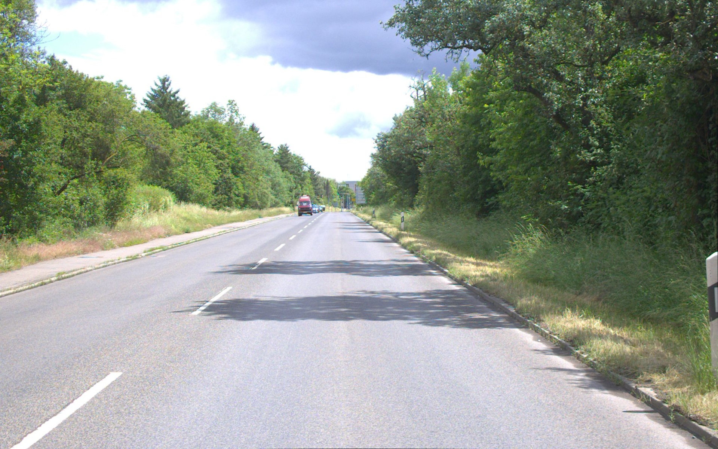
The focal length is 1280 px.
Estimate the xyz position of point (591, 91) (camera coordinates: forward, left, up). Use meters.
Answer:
(30.64, -5.61, 3.06)

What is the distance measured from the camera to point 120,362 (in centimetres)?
1233

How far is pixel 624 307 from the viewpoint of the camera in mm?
17744

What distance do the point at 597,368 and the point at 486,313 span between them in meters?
5.96

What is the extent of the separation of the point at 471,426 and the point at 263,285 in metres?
15.5

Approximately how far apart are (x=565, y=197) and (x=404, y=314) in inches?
586

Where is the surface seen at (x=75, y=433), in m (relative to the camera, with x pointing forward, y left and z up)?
(8.49, 1.86, -1.40)

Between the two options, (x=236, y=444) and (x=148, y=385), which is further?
(x=148, y=385)

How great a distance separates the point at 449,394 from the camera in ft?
34.1

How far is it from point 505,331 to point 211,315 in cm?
437

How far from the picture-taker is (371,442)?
817 cm

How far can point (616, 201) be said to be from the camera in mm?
29072

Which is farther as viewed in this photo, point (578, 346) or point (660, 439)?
point (578, 346)

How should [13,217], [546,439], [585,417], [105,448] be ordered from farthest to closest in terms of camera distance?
[13,217] → [585,417] → [546,439] → [105,448]

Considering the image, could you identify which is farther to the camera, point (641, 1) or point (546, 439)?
point (641, 1)

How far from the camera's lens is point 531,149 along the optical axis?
42.2 metres

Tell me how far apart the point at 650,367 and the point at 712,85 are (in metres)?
8.55

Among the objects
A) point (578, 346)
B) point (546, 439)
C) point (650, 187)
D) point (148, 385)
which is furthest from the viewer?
point (650, 187)

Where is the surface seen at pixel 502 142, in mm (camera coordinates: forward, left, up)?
(50473, -5721, 3031)

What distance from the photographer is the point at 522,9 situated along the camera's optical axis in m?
27.4

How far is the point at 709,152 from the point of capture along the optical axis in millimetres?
19609

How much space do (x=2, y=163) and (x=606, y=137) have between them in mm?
15760

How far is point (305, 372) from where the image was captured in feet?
37.9
